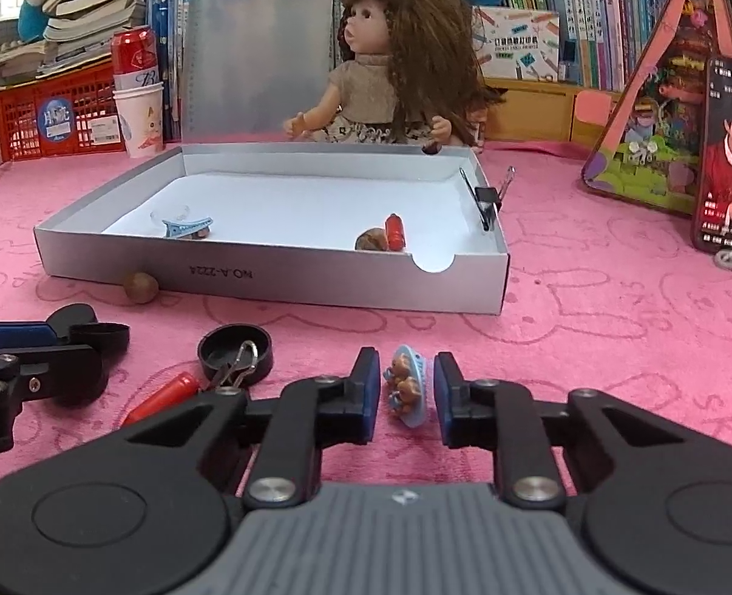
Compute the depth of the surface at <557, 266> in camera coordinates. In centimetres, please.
27.6 centimetres.
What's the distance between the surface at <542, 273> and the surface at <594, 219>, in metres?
About 0.123 metres apart.
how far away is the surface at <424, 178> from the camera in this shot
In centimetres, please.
42.1 centimetres from the camera.
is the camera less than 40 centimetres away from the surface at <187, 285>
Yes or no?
Yes
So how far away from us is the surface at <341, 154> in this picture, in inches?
The depth is 16.7 inches.
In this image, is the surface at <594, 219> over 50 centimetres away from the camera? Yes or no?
No
